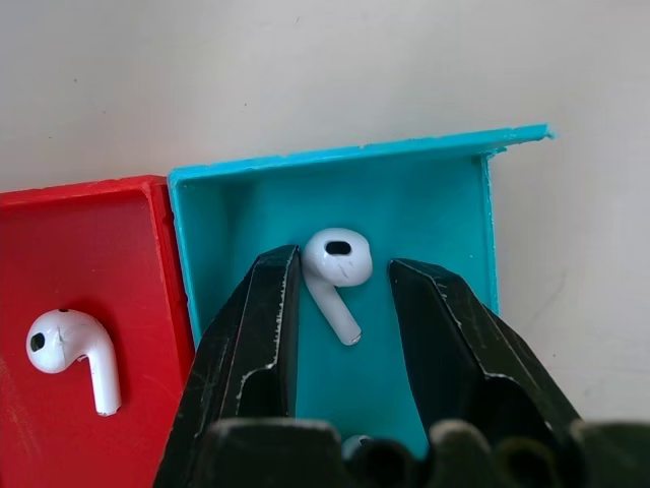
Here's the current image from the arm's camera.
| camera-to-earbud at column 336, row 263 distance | 9.7 cm |
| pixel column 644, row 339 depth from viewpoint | 10.8 cm |
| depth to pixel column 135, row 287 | 10.3 cm |
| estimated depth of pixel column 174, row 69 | 10.0 cm |
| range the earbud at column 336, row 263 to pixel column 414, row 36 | 6.0 cm |
